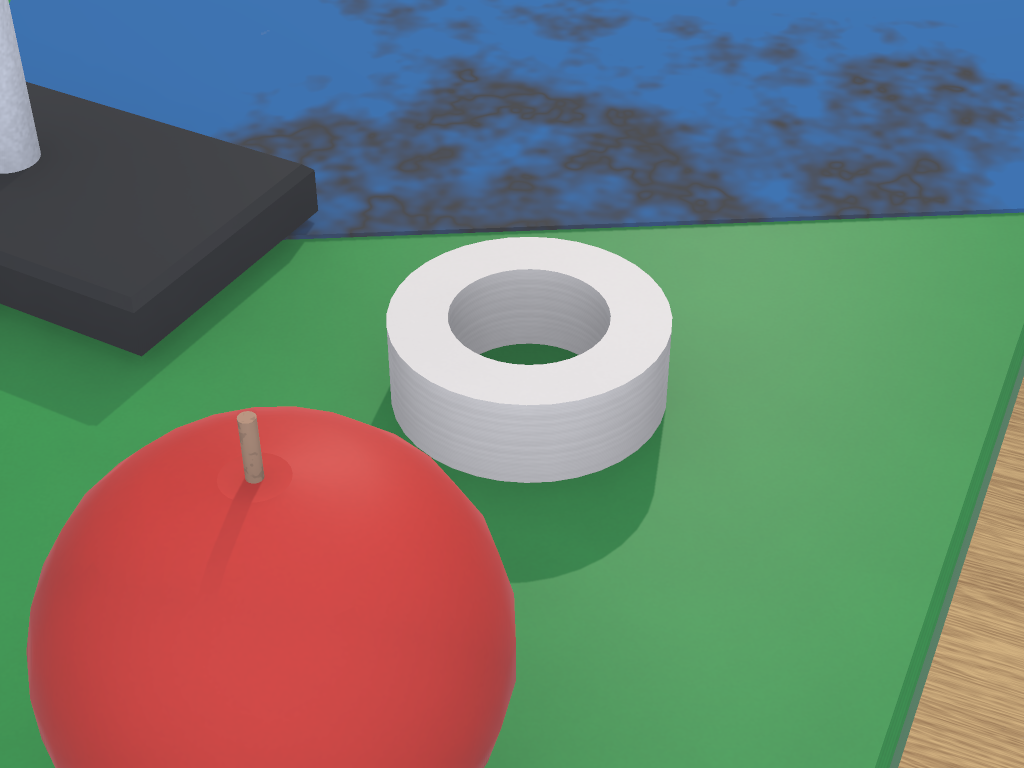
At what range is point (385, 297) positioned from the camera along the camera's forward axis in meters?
0.350

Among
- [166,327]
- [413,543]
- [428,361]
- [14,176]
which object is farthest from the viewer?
[14,176]

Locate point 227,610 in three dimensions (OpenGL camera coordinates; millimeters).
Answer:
(-35, -28, -196)

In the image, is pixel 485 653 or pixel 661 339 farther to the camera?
pixel 661 339

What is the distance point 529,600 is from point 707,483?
4.6 cm

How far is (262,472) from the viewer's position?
0.208 metres

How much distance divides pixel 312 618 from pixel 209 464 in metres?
0.028

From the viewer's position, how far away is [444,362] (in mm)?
301

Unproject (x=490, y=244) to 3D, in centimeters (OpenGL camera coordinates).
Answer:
(-0.4, 2.9, -33.2)

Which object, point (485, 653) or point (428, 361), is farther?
point (428, 361)

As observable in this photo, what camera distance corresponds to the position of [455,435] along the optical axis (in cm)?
30.0

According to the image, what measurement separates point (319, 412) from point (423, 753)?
0.170 feet

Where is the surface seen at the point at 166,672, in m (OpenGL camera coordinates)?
(-0.042, -0.035, -0.196)

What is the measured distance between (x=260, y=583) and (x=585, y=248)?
15.1 cm

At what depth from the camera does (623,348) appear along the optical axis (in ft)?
0.997

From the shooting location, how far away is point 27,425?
12.45 inches

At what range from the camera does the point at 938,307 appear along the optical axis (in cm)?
34.7

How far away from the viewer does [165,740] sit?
0.644ft

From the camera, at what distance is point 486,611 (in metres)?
0.214

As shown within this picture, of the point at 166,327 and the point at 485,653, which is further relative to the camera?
the point at 166,327

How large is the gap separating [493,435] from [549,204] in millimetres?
98

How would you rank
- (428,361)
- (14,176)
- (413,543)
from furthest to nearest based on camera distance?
(14,176) > (428,361) > (413,543)

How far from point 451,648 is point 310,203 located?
0.183 meters
